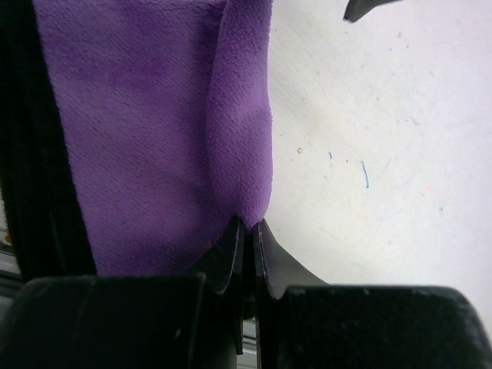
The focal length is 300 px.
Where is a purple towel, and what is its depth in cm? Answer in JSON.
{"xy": [159, 80], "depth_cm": 14.9}
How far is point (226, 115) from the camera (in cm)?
13.8
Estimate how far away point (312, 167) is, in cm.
22.5
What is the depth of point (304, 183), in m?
0.221
